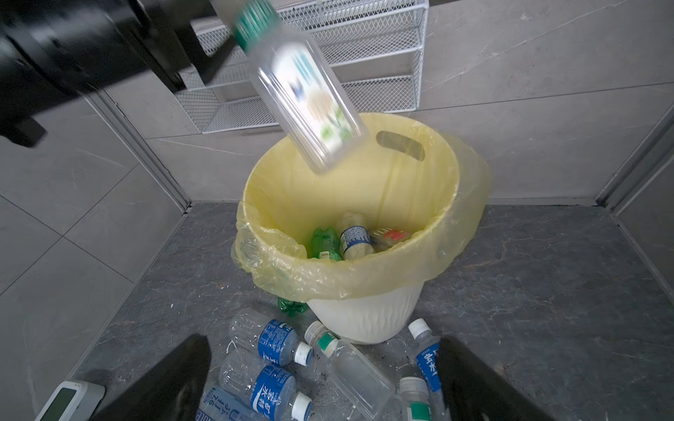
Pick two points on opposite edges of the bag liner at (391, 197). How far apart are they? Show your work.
Actual size ≈ 27.5 cm
Opposite edges: (236, 239), (490, 172)
Size in pixels = √((490 − 236)² + (239 − 172)²) = 263 px
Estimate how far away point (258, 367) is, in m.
0.400
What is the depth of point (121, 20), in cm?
14.4
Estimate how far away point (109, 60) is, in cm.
15.9
